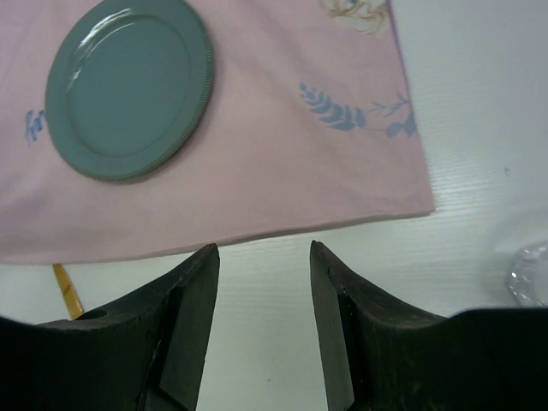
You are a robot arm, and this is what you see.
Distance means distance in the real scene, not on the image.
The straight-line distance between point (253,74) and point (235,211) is 5 inches.
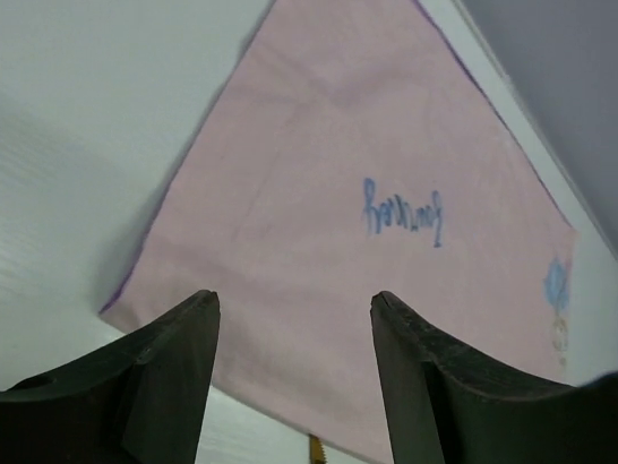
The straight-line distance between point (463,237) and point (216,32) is 12 inches.
